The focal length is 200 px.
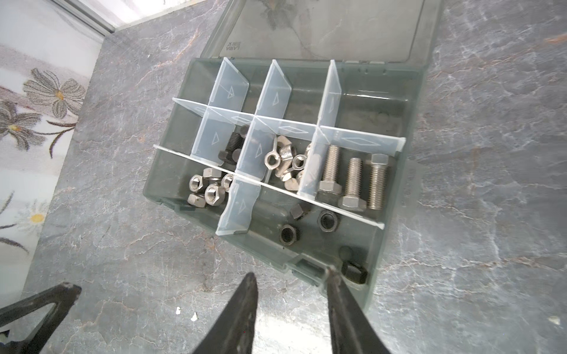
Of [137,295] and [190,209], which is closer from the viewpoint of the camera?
[190,209]

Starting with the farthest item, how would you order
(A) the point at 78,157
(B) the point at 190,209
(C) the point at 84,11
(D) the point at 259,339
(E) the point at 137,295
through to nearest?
(C) the point at 84,11, (A) the point at 78,157, (E) the point at 137,295, (B) the point at 190,209, (D) the point at 259,339

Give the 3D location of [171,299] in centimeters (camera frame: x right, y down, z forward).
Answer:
(-16.8, 17.0, 28.0)

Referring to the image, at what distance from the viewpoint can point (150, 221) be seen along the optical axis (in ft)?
1.074

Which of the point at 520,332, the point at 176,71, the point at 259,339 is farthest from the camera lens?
the point at 176,71

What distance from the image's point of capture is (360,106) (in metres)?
0.228

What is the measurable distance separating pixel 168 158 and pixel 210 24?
25.4 cm

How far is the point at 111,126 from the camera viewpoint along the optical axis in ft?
1.419

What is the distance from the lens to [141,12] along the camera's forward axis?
1.645 ft

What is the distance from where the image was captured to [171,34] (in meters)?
0.416

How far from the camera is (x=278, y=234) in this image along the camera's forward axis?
8.80 inches

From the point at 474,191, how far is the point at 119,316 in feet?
1.614

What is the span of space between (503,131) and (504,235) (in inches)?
3.37

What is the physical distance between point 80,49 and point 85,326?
61.3cm

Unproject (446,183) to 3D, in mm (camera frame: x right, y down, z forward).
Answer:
(145, 12, 187)

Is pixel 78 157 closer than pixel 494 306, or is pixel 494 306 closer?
pixel 494 306

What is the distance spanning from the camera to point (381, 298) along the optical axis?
0.617 ft

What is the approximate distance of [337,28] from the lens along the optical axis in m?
0.264

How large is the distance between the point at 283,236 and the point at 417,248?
131mm

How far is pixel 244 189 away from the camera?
0.226 m

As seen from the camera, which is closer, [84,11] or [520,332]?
[520,332]

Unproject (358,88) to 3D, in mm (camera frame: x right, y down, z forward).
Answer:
(75, -84, 221)

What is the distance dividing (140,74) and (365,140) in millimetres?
494
